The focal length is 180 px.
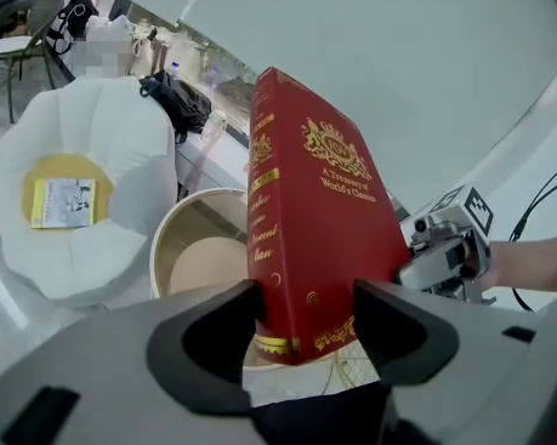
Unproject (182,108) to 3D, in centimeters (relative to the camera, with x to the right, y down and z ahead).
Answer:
(-40.8, -44.8, 63.2)

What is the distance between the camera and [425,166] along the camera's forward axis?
724 mm

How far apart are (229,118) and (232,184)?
0.483 meters

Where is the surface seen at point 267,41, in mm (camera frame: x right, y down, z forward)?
(-80, -796, 589)

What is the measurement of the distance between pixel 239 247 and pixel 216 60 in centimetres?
133.1

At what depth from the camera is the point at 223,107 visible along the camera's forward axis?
115.5 centimetres

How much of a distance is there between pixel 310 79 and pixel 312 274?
2.838 feet

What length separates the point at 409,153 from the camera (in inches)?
28.06

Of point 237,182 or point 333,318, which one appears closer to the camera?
point 333,318

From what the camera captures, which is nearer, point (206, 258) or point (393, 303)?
point (393, 303)

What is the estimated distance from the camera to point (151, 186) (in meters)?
0.545

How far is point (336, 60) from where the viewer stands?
1.856 ft

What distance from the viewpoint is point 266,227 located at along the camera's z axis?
0.101 meters

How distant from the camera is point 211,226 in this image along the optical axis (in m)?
0.849

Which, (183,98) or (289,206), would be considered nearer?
(289,206)

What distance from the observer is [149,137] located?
54.0cm

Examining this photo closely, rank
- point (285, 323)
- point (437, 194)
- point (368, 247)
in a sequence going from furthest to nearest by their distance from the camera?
1. point (437, 194)
2. point (368, 247)
3. point (285, 323)

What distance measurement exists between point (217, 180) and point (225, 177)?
4.8 centimetres

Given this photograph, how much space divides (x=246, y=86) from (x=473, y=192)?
5.129 feet

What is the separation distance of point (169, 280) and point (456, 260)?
0.780 metres

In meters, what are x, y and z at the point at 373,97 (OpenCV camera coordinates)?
(0.405, -0.545, 0.618)

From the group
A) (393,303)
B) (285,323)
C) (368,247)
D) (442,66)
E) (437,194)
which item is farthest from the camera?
(437,194)

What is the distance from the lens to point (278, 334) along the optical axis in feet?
0.281
